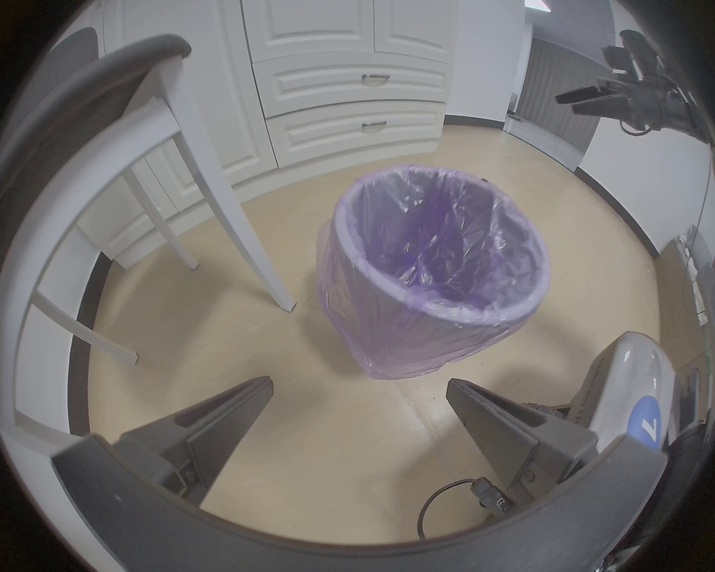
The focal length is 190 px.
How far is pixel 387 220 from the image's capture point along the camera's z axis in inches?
10.04

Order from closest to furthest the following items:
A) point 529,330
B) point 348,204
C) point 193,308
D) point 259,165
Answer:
point 348,204 → point 529,330 → point 193,308 → point 259,165

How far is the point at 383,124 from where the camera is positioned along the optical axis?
628mm

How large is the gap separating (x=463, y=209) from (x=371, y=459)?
1.302 feet

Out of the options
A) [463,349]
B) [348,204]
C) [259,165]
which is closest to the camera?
[463,349]

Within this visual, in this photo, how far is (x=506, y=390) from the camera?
0.284m

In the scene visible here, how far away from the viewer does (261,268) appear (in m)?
0.273

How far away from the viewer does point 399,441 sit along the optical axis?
25.9 centimetres

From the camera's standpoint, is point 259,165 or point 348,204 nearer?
point 348,204

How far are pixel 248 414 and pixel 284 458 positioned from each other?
29.8cm

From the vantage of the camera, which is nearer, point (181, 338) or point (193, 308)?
point (181, 338)

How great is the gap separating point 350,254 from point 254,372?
31.8 centimetres

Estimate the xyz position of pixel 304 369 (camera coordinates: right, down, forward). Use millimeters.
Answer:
(-96, 150, 328)

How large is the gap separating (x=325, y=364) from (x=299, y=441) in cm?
14.4

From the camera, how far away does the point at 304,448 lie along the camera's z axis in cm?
25.4

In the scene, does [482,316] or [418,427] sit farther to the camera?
[418,427]

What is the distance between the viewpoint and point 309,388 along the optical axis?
1.017 ft

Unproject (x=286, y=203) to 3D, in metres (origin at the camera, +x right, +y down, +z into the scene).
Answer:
(-0.247, -0.294, 0.621)

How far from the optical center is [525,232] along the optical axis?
0.537ft

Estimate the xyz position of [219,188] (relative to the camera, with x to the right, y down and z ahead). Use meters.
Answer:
(-0.146, -0.105, 0.164)

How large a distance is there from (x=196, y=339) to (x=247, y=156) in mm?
582

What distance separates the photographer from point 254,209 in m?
0.617

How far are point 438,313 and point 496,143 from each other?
6.014 ft
